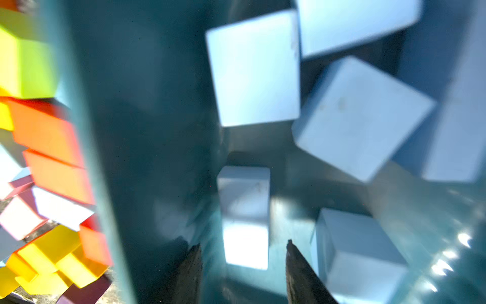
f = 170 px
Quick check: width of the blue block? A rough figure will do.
3 cm

